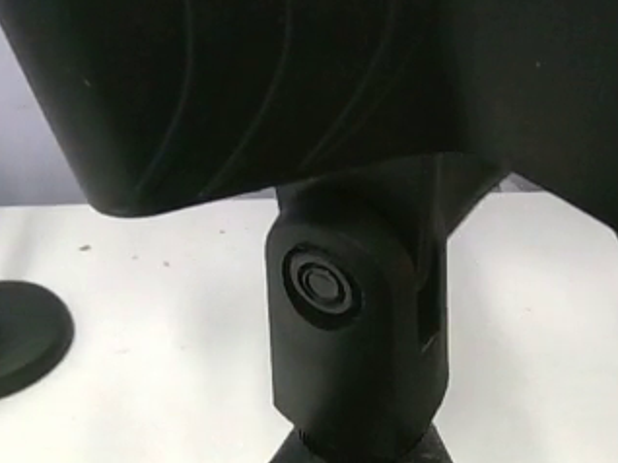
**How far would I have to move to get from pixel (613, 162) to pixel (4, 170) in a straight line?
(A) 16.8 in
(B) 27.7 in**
B

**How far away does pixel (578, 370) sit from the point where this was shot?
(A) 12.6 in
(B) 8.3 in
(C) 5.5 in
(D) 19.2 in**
D

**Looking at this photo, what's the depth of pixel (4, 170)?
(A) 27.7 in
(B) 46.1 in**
A

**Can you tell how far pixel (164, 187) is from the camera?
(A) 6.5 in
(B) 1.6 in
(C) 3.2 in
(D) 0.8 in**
C

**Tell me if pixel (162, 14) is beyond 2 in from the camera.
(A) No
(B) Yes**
B

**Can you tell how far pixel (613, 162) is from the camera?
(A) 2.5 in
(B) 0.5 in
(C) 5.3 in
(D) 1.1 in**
A

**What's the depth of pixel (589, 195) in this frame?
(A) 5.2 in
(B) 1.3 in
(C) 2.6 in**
C

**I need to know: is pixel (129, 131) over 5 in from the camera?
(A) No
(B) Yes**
A

